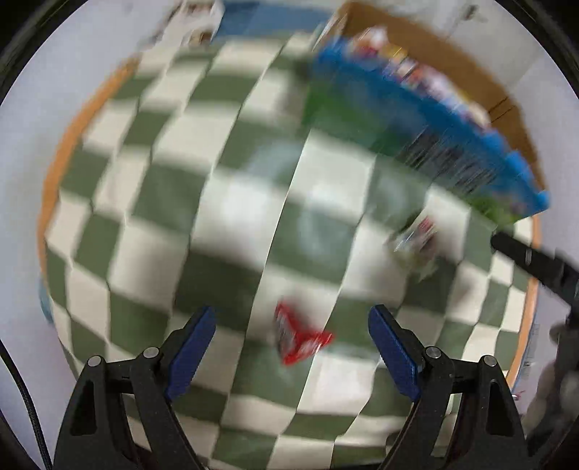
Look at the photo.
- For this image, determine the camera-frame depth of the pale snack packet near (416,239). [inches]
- Depth: 8.8 in.
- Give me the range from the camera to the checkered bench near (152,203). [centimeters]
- I'd say 20.9 cm.
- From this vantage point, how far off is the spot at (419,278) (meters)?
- I'd estimate 0.225 m.
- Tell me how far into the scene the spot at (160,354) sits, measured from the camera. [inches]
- Somewhere near 2.6 in.
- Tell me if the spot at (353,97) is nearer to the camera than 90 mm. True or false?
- False
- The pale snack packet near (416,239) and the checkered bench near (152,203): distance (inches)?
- Straight line: 11.7 in.
